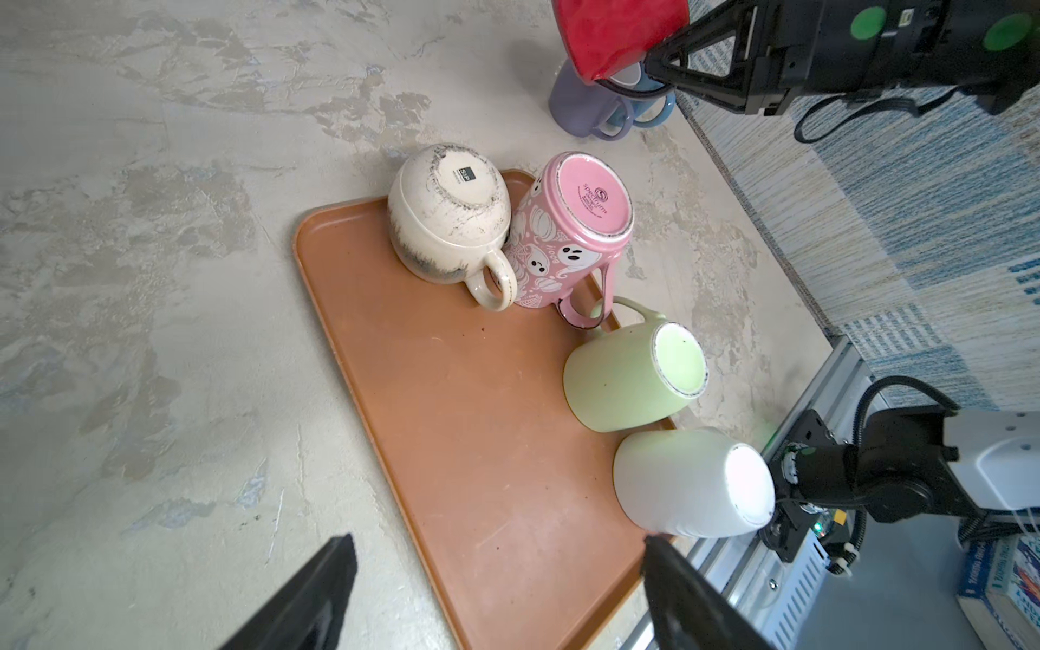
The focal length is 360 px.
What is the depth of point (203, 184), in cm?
28.7
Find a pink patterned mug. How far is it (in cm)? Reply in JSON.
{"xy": [572, 218], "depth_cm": 26.5}
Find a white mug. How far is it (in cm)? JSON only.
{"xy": [449, 195], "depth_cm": 26.2}
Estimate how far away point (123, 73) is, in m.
0.29
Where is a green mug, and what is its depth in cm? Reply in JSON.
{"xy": [637, 373], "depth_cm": 27.8}
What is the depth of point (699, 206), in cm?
56.1
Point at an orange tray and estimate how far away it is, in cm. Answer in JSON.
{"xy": [500, 472], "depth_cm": 30.0}
